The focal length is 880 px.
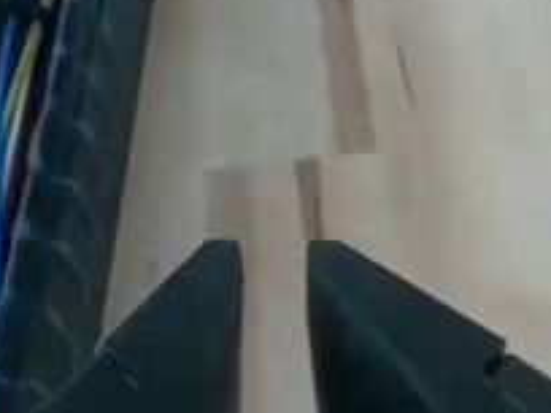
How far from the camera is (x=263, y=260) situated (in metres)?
0.203

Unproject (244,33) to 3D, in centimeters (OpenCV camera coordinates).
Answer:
(-0.9, -4.7, 23.5)

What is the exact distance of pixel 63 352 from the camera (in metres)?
0.175

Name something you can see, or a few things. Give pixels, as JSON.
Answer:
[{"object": "black slotted rail", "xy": [25, 95]}]

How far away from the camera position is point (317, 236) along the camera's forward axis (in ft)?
0.670

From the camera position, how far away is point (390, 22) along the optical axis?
0.758 feet

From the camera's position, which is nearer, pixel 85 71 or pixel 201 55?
pixel 85 71

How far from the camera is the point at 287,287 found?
19.9cm

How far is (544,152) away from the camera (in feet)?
0.684

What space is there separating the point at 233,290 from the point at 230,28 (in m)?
0.157

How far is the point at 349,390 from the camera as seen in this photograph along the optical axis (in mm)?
88

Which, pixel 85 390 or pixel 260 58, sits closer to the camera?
pixel 85 390

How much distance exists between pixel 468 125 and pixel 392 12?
1.58 inches

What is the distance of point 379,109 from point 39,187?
90 millimetres

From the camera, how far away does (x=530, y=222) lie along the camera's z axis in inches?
7.88

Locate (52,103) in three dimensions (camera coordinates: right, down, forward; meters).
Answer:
(-0.045, -0.021, 0.174)

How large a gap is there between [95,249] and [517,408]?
0.138 meters

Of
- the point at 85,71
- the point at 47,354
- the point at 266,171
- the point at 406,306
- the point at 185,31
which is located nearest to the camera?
the point at 406,306
